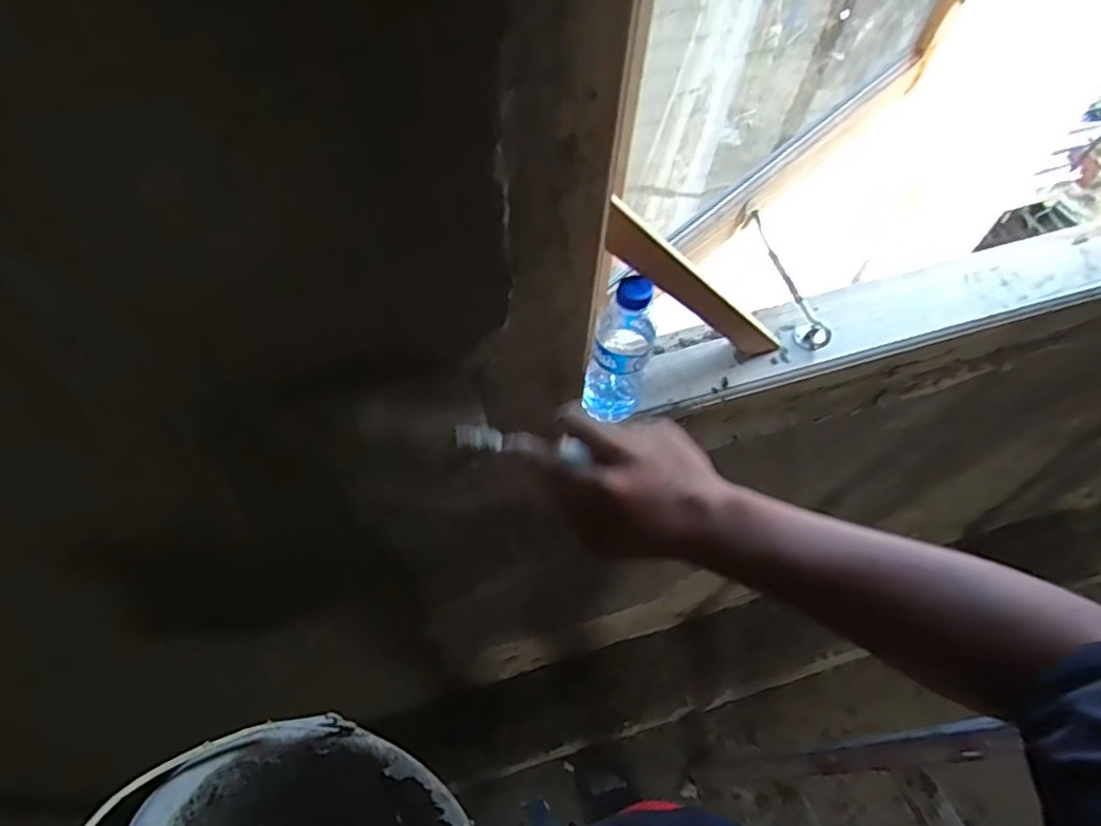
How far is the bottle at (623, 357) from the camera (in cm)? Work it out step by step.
Endpoints: (639, 273), (606, 422)
True span ≈ 14.8 cm
Apparent span = √((639 − 606)² + (422 − 273)²) = 153 px
Focal length ≈ 620 px
Distance from the camera = focal length × true span / apparent span = 620 × 14.8 / 153 = 60.0 cm
